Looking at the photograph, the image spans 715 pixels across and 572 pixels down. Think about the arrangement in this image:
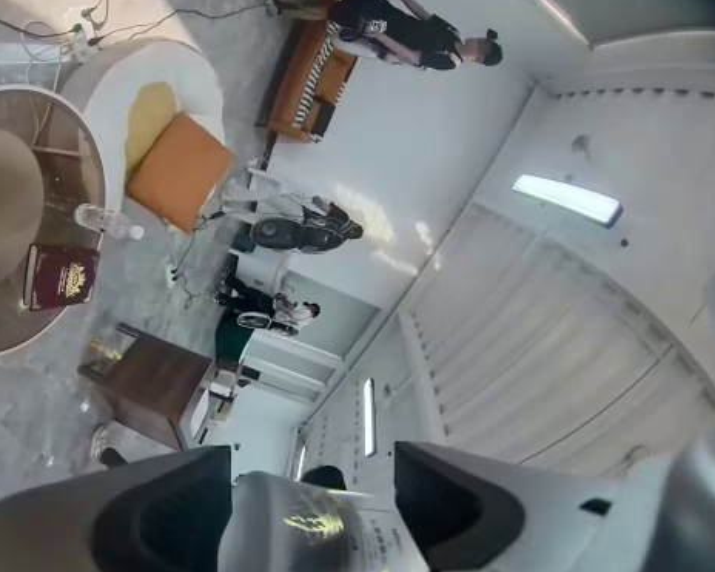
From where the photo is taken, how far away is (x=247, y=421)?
4.924 metres

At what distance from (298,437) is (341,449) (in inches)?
82.45

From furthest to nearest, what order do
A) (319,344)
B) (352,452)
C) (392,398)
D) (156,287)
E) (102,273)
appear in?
(319,344) > (352,452) > (392,398) > (156,287) > (102,273)

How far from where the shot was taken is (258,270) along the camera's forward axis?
3.279 meters

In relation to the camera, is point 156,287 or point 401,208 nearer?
point 156,287

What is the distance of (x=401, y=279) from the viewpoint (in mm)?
4010

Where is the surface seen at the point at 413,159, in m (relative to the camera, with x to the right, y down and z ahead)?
(0.799, -1.748, 3.150)

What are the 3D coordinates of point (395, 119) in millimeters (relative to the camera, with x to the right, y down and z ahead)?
(551, -2209, 2896)

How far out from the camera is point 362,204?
11.207ft

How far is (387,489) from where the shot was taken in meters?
2.254

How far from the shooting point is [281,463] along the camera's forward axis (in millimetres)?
4533

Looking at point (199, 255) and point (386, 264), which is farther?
point (386, 264)

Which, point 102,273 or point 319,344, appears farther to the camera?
point 319,344

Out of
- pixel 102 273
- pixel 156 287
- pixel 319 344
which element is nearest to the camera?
pixel 102 273

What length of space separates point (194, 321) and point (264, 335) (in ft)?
6.984

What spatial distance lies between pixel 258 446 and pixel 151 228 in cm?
587.9

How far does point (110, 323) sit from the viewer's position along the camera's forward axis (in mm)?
1030

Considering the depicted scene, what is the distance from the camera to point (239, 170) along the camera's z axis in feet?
8.083

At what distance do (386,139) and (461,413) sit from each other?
3.409m

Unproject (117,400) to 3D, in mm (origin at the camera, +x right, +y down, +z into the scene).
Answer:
(-1468, 649, 860)

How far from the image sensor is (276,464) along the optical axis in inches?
175.81

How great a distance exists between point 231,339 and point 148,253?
2.759 metres

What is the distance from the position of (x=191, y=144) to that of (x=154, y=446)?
9.373 ft
